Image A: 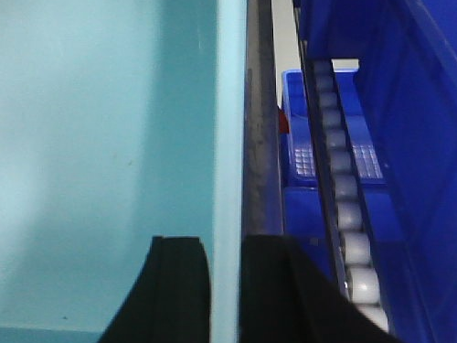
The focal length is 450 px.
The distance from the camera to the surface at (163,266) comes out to 10.1 centimetres.
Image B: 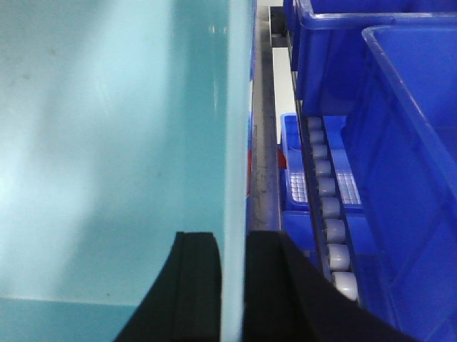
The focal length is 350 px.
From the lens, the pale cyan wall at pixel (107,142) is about 22.1 centimetres away.
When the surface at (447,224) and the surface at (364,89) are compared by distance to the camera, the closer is the surface at (447,224).
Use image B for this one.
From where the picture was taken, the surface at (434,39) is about 47.1 centimetres away.
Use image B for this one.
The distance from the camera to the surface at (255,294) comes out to 8.6 centimetres.
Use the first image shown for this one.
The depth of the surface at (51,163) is 20.0 centimetres.
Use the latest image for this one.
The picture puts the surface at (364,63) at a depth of 46.7 centimetres.
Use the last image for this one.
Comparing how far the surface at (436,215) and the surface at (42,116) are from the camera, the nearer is the surface at (42,116).
